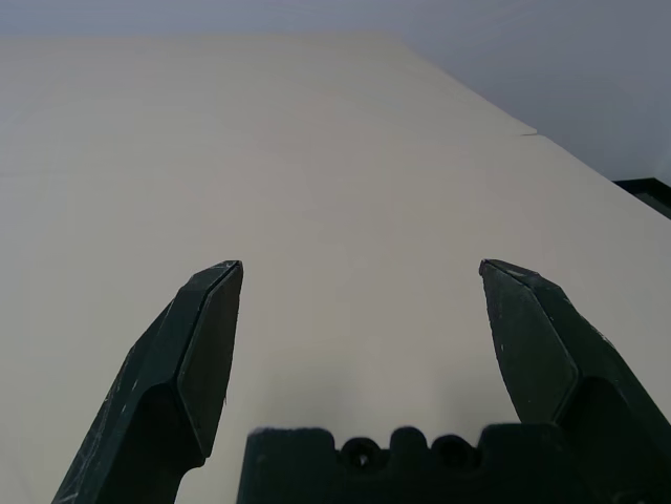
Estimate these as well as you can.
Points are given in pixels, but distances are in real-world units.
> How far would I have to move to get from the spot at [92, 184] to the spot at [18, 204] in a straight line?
5.3 centimeters.
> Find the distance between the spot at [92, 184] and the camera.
33.6 centimeters.
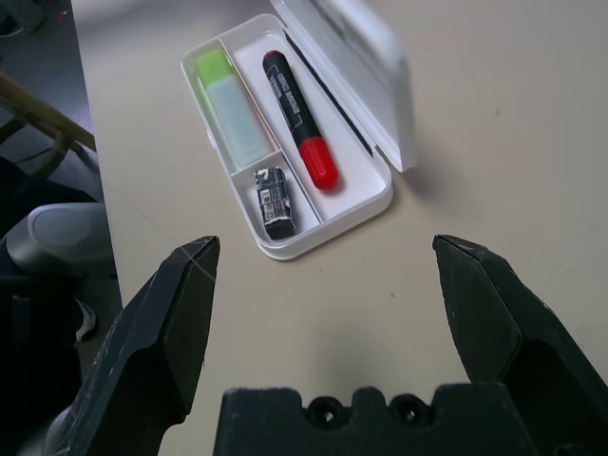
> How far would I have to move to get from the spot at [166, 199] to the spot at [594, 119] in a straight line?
26.3 centimeters.
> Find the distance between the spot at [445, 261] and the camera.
11.2 centimeters.
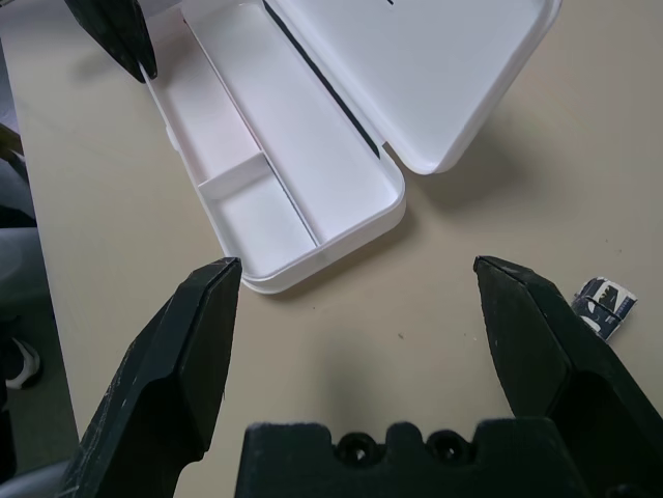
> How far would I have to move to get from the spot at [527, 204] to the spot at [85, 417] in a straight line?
22.1 centimeters.
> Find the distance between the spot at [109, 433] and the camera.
6.4 centimeters.
